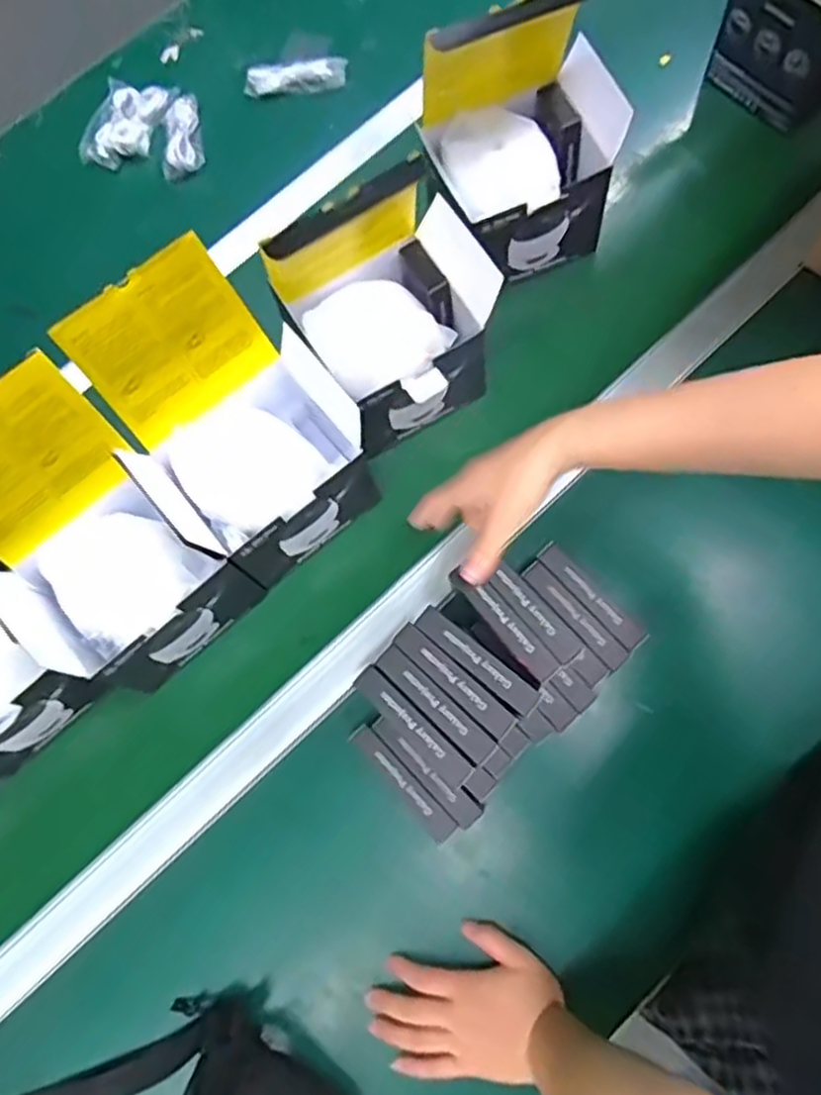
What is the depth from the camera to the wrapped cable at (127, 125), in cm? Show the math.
Opposite edges: (151, 85), (110, 171)
Physical size across the line of sight ≈ 11.4 cm
Size in pixels = √((151 - 110)² + (171 - 85)²) = 95 px
Focal length ≈ 720 px
Distance from the camera = focal length · physical size / size in pixels = 720 · 11.4 / 95 = 86.4 cm
